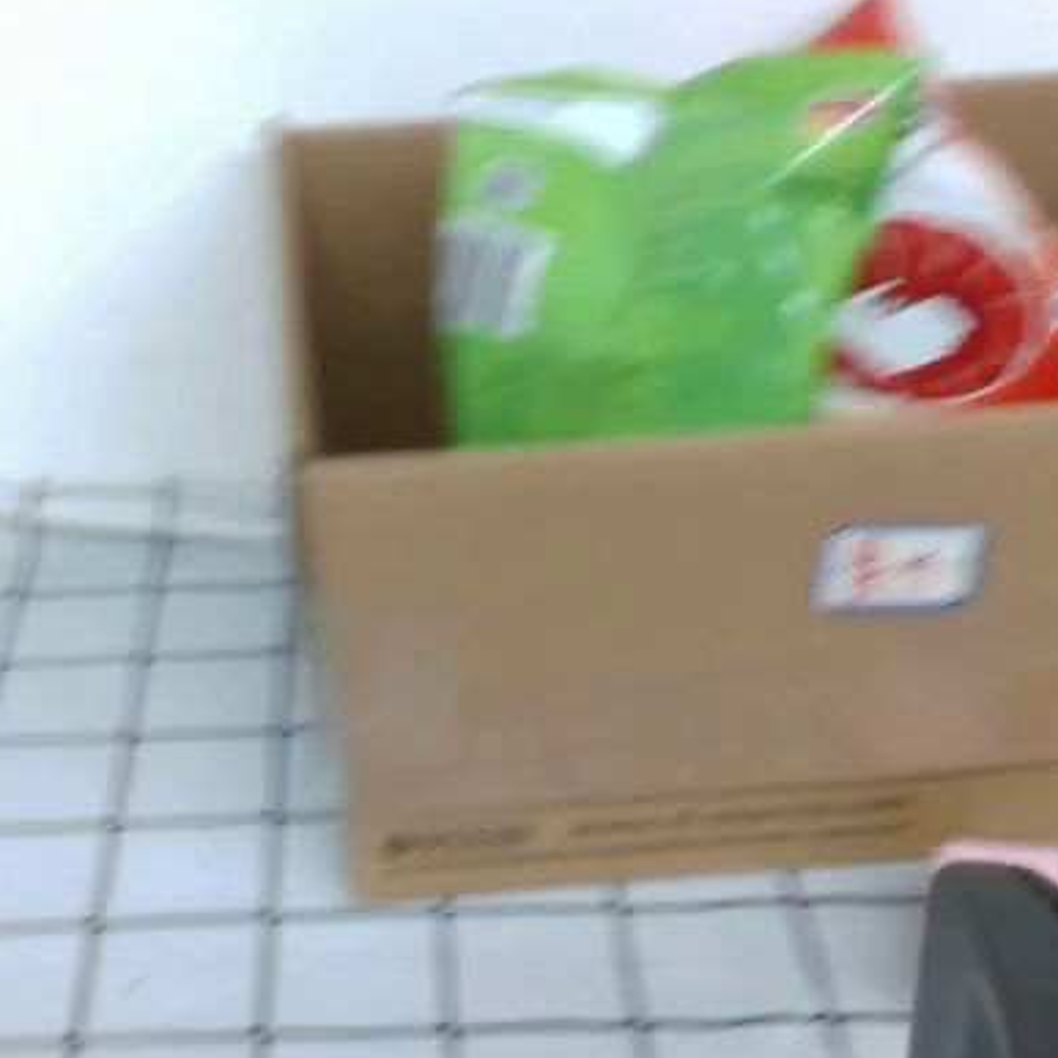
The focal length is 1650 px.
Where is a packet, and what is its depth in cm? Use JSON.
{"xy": [653, 245], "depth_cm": 43.8}
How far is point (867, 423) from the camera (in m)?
0.38
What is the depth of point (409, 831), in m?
0.46
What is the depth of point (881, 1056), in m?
0.42
